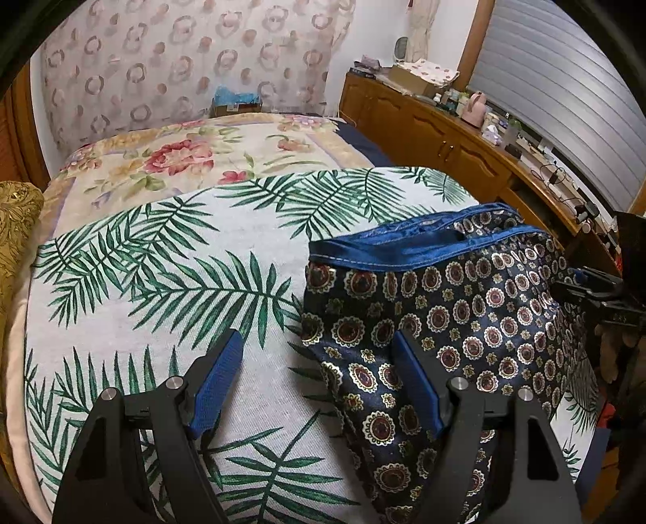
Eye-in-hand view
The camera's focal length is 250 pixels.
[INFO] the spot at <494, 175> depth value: 0.914 m
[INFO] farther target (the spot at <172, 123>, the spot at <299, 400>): The spot at <172, 123>
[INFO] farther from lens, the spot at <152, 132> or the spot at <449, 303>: The spot at <152, 132>
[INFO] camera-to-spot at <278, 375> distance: 0.121 m
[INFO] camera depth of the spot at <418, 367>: 0.087 m
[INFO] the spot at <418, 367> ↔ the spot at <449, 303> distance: 0.063 m
